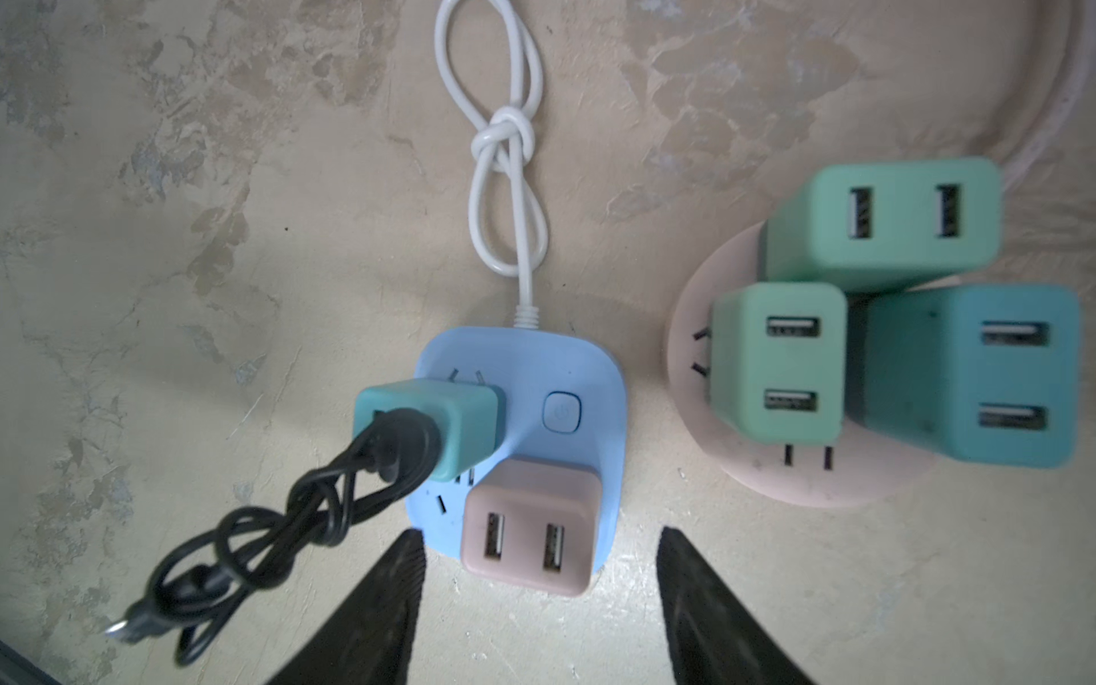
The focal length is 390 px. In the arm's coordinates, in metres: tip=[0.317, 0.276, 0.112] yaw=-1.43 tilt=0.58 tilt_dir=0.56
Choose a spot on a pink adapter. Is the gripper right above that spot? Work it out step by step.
Pink adapter: at (528, 510)
Where the gripper would land: (553, 526)
Error right in the image ~ -0.007 m
Error up in the image ~ 0.004 m
Image right, in the arm's axes = (cos(yaw), sin(yaw)) = (cos(-1.43), sin(-1.43)) = (0.140, -0.990)
Image up, in the arm's axes = (-sin(yaw), cos(yaw)) = (0.990, 0.140)
Move = error right * image right + error up * image up = -0.007 * (0.140, -0.990) + 0.004 * (0.990, 0.140) = (0.003, 0.007) m
Target = tip + move = (0.317, 0.276) + (0.003, 0.007) = (0.320, 0.283) m
Distance to move = sqrt(0.003**2 + 0.007**2) = 0.008 m
Lined up (within 0.02 m)? 0.008 < 0.02, so yes
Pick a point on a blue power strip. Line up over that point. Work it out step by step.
Blue power strip: at (521, 367)
Where the gripper would land: (553, 526)
Error right in the image ~ -0.023 m
Error up in the image ~ 0.043 m
Image right, in the arm's axes = (cos(yaw), sin(yaw)) = (cos(-1.43), sin(-1.43)) = (0.140, -0.990)
Image up, in the arm's axes = (-sin(yaw), cos(yaw)) = (0.990, 0.140)
Move = error right * image right + error up * image up = -0.023 * (0.140, -0.990) + 0.043 * (0.990, 0.140) = (0.039, 0.029) m
Target = tip + move = (0.317, 0.276) + (0.039, 0.029) = (0.356, 0.305) m
Distance to move = sqrt(0.039**2 + 0.029**2) = 0.049 m
Already lined up (within 0.02 m)? 0.049 >= 0.02, so no
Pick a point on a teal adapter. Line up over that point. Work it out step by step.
Teal adapter: at (457, 415)
Where the gripper would land: (553, 526)
Error right in the image ~ -0.031 m
Error up in the image ~ 0.029 m
Image right, in the arm's axes = (cos(yaw), sin(yaw)) = (cos(-1.43), sin(-1.43)) = (0.140, -0.990)
Image up, in the arm's axes = (-sin(yaw), cos(yaw)) = (0.990, 0.140)
Move = error right * image right + error up * image up = -0.031 * (0.140, -0.990) + 0.029 * (0.990, 0.140) = (0.024, 0.035) m
Target = tip + move = (0.317, 0.276) + (0.024, 0.035) = (0.341, 0.311) m
Distance to move = sqrt(0.024**2 + 0.035**2) = 0.042 m
Already lined up (within 0.02 m)? 0.042 >= 0.02, so no
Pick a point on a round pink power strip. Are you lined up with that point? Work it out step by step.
Round pink power strip: at (760, 477)
Where the gripper would land: (553, 526)
Error right in the image ~ 0.067 m
Error up in the image ~ 0.005 m
Image right, in the arm's axes = (cos(yaw), sin(yaw)) = (cos(-1.43), sin(-1.43)) = (0.140, -0.990)
Image up, in the arm's axes = (-sin(yaw), cos(yaw)) = (0.990, 0.140)
Move = error right * image right + error up * image up = 0.067 * (0.140, -0.990) + 0.005 * (0.990, 0.140) = (0.014, -0.066) m
Target = tip + move = (0.317, 0.276) + (0.014, -0.066) = (0.331, 0.210) m
Distance to move = sqrt(0.014**2 + (-0.066)**2) = 0.067 m
Lined up (within 0.02 m)? 0.067 >= 0.02, so no
